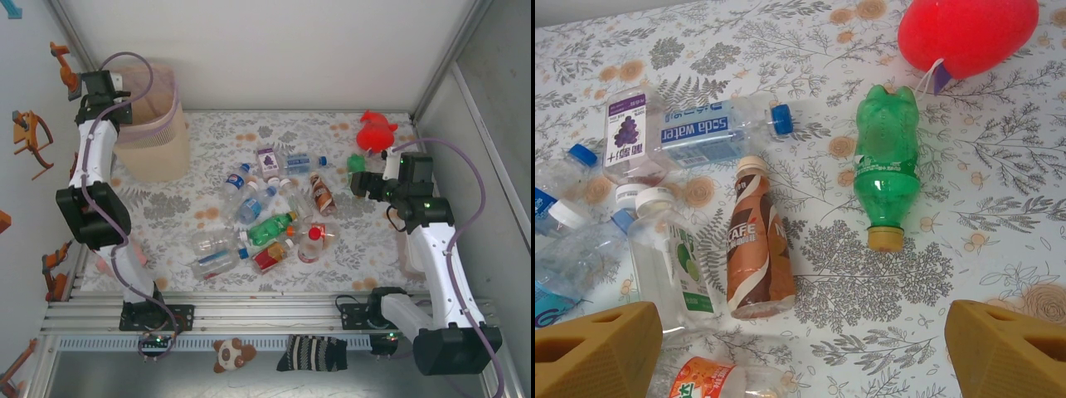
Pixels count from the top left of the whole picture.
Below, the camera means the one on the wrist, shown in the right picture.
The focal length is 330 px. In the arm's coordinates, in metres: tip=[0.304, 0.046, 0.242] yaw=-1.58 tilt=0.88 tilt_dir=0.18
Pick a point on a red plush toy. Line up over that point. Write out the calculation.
Red plush toy: at (967, 34)
Spot straight below the gripper: (857, 330)
Error right in the picture ~ 0.122 m
Error up in the picture ~ 0.246 m
Picture right, in the arm's axes = (cos(yaw), sin(yaw)) = (cos(-1.58), sin(-1.58)) = (-0.009, -1.000)
Picture up, in the arm's axes = (-sin(yaw), cos(yaw)) = (1.000, -0.009)
Move = error right * picture right + error up * picture up = 0.122 * (-0.009, -1.000) + 0.246 * (1.000, -0.009) = (0.245, -0.124) m
New position = tip + move = (0.304, 0.046) + (0.245, -0.124) = (0.549, -0.078) m
Distance to move = sqrt(0.245**2 + (-0.124)**2) = 0.275 m
Lined up before moving (within 0.02 m)? 0.275 >= 0.02, so no
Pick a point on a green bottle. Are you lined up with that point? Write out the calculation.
Green bottle: at (887, 162)
Spot straight below the gripper: (857, 330)
Error right in the picture ~ 0.041 m
Error up in the picture ~ 0.134 m
Picture right, in the arm's axes = (cos(yaw), sin(yaw)) = (cos(-1.58), sin(-1.58)) = (-0.009, -1.000)
Picture up, in the arm's axes = (-sin(yaw), cos(yaw)) = (1.000, -0.009)
Move = error right * picture right + error up * picture up = 0.041 * (-0.009, -1.000) + 0.134 * (1.000, -0.009) = (0.134, -0.042) m
New position = tip + move = (0.304, 0.046) + (0.134, -0.042) = (0.438, 0.004) m
Distance to move = sqrt(0.134**2 + (-0.042)**2) = 0.140 m
Lined up (within 0.02 m)? 0.140 >= 0.02, so no
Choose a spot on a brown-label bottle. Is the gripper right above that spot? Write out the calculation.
Brown-label bottle: at (757, 249)
Spot straight below the gripper: (857, 330)
Error right in the picture ~ -0.077 m
Error up in the picture ~ 0.064 m
Picture right, in the arm's axes = (cos(yaw), sin(yaw)) = (cos(-1.58), sin(-1.58)) = (-0.009, -1.000)
Picture up, in the arm's axes = (-sin(yaw), cos(yaw)) = (1.000, -0.009)
Move = error right * picture right + error up * picture up = -0.077 * (-0.009, -1.000) + 0.064 * (1.000, -0.009) = (0.065, 0.076) m
New position = tip + move = (0.304, 0.046) + (0.065, 0.076) = (0.369, 0.122) m
Distance to move = sqrt(0.065**2 + 0.076**2) = 0.100 m
Lined up (within 0.02 m)? 0.100 >= 0.02, so no
